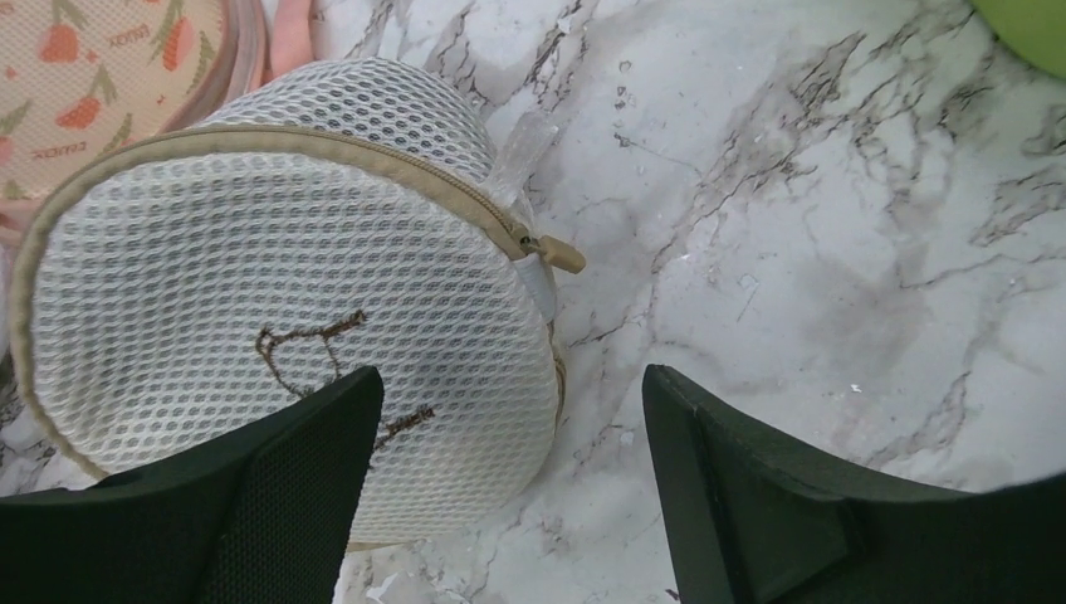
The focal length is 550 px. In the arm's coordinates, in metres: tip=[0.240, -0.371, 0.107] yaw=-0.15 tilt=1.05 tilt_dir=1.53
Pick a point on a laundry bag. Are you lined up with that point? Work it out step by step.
Laundry bag: at (298, 242)
Spot straight below the gripper: (524, 378)
Error right in the picture ≈ -0.054 m
Error up in the picture ≈ 0.035 m
Picture right, in the arm's axes = (cos(yaw), sin(yaw)) = (cos(-0.15), sin(-0.15)) = (0.989, -0.149)
Picture up, in the arm's axes = (-sin(yaw), cos(yaw)) = (0.149, 0.989)
Move = error right × picture right + error up × picture up = -0.054 × (0.989, -0.149) + 0.035 × (0.149, 0.989) = (-0.048, 0.043) m
Goal = tip + move = (0.240, -0.371) + (-0.048, 0.043) = (0.192, -0.328) m
Distance to move = √((-0.048)² + 0.043²) = 0.064 m
Lined up (within 0.02 m)? 0.064 ≥ 0.02, so no
